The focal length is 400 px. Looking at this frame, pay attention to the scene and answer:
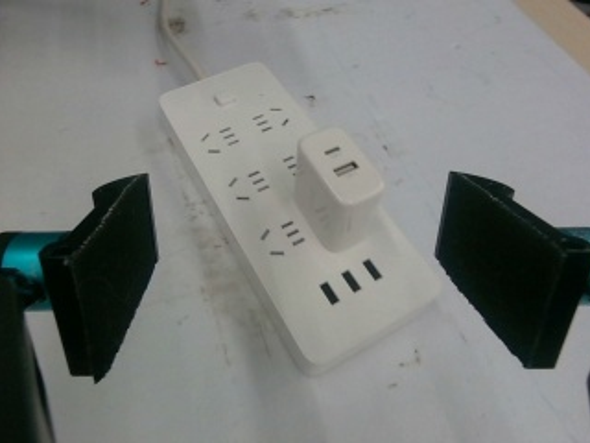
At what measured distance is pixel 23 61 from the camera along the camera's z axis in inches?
13.04

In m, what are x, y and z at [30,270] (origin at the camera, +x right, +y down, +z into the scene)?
(-0.053, 0.010, 0.076)

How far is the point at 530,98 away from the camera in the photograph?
0.343 m

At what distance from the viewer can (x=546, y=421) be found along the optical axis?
0.219 meters

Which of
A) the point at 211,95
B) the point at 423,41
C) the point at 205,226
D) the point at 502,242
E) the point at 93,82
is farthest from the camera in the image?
the point at 423,41

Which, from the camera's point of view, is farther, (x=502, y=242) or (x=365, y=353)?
(x=365, y=353)

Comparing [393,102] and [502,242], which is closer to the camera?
[502,242]

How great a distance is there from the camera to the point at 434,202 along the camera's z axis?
28.5cm

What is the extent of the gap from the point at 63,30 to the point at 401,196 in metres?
0.338

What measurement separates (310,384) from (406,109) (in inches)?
8.85

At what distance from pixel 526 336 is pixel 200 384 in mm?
171

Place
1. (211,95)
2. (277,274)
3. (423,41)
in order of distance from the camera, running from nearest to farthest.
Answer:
(277,274), (211,95), (423,41)

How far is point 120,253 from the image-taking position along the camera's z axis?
3.47 inches

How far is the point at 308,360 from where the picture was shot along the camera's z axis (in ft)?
0.645

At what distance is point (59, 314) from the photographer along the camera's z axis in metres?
0.072

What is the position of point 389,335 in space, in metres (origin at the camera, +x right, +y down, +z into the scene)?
(0.054, 0.065, 0.235)

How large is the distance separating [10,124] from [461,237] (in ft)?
1.097

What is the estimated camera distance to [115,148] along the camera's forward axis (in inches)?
11.34

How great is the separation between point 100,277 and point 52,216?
0.215m

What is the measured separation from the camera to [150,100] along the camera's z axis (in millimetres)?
315

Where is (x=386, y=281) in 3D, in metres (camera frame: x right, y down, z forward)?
(0.049, 0.032, 0.220)

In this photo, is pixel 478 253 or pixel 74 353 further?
pixel 478 253

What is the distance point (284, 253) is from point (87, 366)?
153 mm
